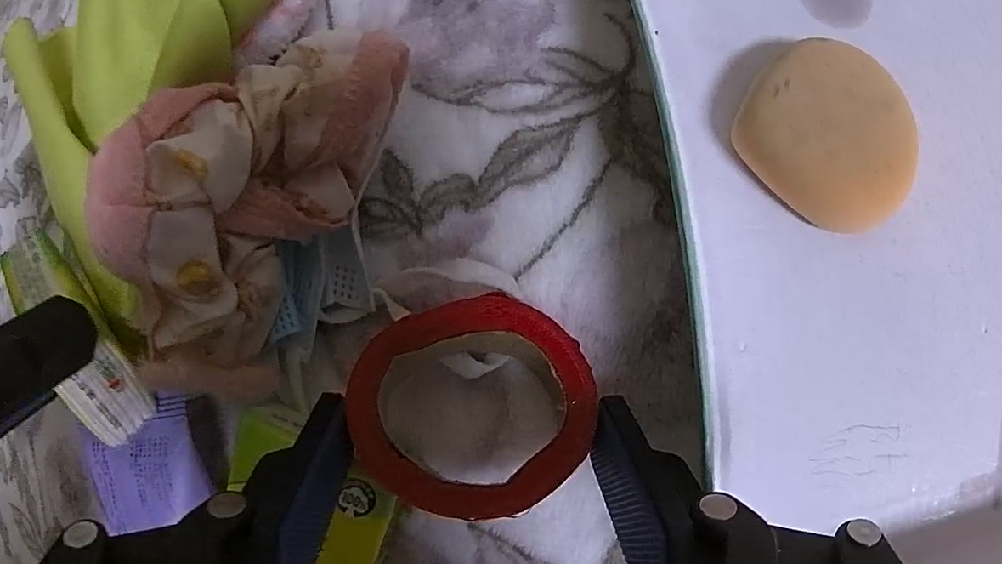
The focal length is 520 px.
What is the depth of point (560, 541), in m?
0.120
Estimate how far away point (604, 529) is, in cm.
11.6
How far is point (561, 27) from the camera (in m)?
0.144
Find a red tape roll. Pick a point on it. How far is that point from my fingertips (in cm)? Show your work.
Where the fingertips would meet: at (470, 409), depth: about 12.9 cm
Red tape roll: at (491, 313), depth: about 11.9 cm
Forward = object depth - fingertip depth = 11.9 - 12.9 = -1.0 cm
Right of the fingertips: about 0.5 cm
Down from the fingertips: about -2.6 cm
Total distance = sqrt(forward^2 + right^2 + down^2) = sqrt((-1.0)^2 + 0.5^2 + (-2.6)^2) = 2.8 cm
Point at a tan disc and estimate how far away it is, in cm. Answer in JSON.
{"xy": [827, 133], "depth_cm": 9.6}
